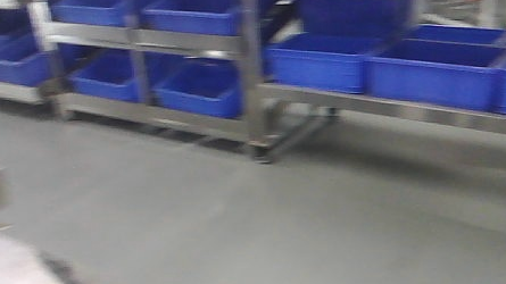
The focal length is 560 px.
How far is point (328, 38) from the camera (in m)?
2.404
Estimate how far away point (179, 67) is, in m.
2.648
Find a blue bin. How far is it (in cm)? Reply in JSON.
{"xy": [442, 74], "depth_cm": 188.7}
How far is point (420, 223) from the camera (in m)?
2.057
